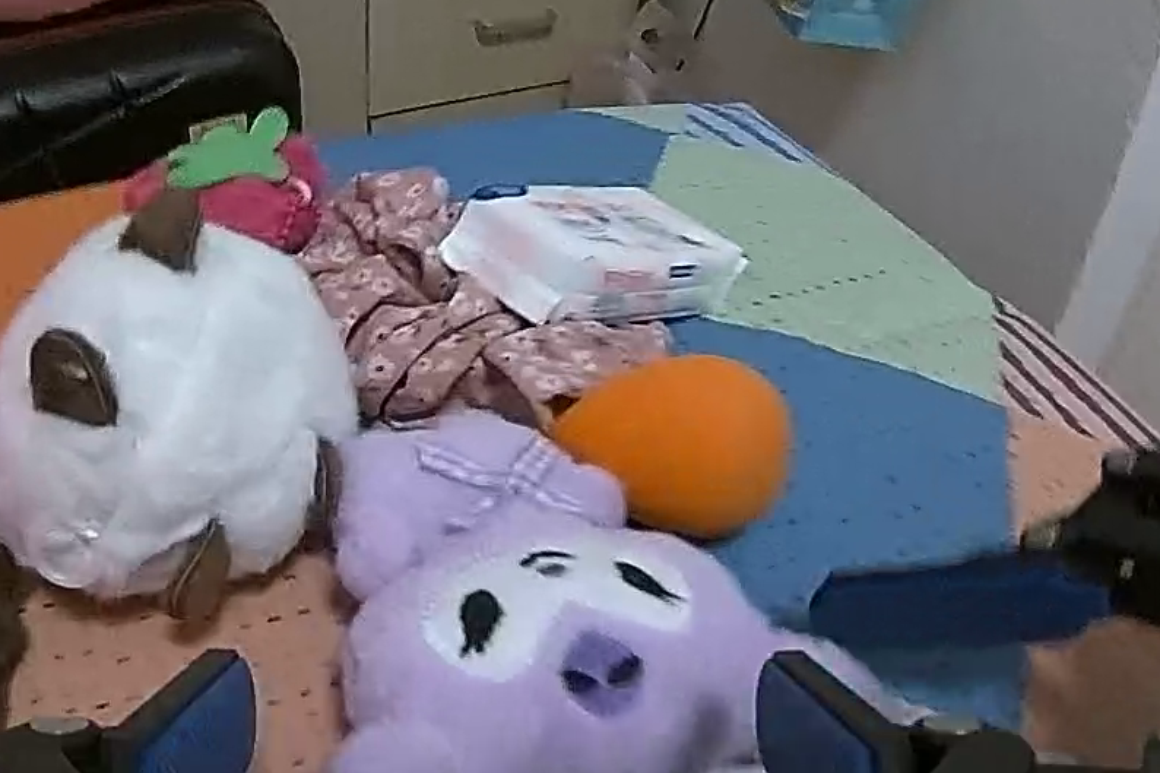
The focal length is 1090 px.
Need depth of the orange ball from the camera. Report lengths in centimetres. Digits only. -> 22.4
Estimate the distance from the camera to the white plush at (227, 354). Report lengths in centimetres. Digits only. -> 19.4
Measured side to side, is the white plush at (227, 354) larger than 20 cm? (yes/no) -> No
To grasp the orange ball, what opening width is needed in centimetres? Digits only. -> 4.2
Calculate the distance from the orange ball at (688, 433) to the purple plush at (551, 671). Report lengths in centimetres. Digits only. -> 7.1
